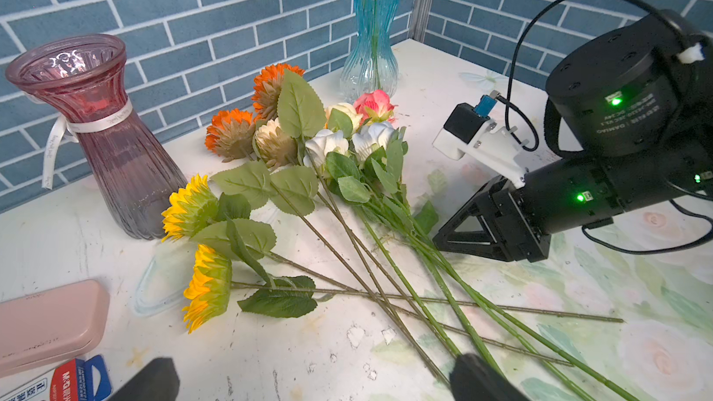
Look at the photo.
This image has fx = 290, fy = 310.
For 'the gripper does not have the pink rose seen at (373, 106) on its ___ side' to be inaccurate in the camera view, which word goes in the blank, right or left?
right
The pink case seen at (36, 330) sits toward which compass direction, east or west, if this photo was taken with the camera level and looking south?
east
